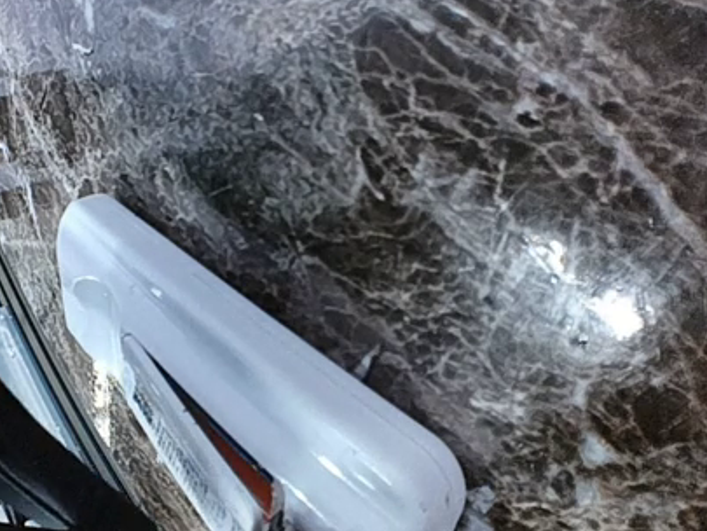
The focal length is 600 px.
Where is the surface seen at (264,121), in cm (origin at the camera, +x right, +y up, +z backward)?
(-1.6, 2.6, -10.5)

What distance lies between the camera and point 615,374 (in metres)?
0.070

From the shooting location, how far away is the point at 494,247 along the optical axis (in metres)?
0.079

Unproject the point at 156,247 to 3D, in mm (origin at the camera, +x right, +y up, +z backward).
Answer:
(-45, 4, -132)

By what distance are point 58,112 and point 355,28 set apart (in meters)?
0.142

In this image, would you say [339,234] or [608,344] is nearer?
[608,344]

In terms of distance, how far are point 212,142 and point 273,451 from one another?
2.49 inches

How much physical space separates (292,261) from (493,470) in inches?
2.04

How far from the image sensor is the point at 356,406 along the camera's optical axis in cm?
9.6

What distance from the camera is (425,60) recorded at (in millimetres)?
78

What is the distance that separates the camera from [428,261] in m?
0.088

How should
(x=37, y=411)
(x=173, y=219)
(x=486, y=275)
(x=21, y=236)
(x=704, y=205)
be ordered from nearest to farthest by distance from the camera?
(x=704, y=205), (x=486, y=275), (x=173, y=219), (x=21, y=236), (x=37, y=411)

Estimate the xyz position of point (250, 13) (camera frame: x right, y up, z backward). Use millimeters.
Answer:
(-18, 45, -99)

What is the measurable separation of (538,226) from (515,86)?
1.7cm

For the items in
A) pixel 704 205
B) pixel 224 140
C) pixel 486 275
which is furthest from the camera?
pixel 224 140

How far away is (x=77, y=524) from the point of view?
9.1cm

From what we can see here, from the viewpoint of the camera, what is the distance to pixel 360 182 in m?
0.093

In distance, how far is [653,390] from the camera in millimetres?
67

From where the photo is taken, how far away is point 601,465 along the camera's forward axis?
74 mm

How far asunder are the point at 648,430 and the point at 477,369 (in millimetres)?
27

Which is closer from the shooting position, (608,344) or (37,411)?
(608,344)
